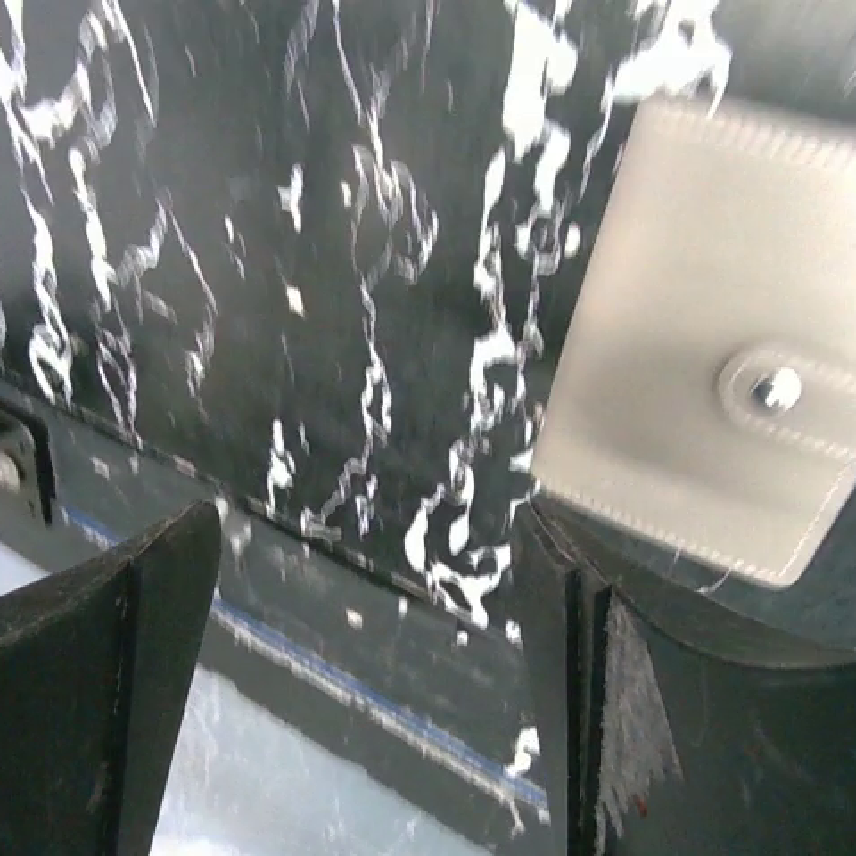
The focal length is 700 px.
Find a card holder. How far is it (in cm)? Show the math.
Pixel: (776, 293)
Edges: (691, 557), (828, 123)
Size in the image = √((828 − 691)² + (557 − 123)²) = 455 px
Physical size ≈ 10.7 cm
Depth = focal length × physical size ÷ size in the image = 700 × 10.7 ÷ 455 = 16.5 cm
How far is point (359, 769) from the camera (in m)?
0.34
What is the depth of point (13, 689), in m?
0.07
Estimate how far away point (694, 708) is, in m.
0.06
